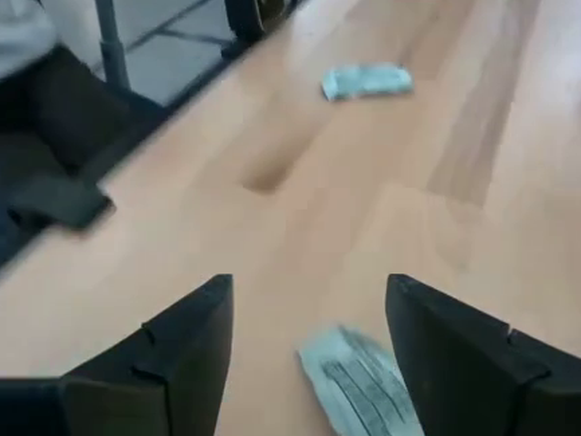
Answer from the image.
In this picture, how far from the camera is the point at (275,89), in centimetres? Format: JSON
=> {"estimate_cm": 28.4}
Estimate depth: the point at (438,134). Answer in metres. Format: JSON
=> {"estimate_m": 0.239}
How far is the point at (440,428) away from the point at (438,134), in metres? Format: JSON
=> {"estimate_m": 0.186}
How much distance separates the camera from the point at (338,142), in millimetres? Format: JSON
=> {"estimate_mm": 239}
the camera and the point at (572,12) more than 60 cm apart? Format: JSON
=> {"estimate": false}
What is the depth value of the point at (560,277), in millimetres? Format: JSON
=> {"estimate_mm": 172}
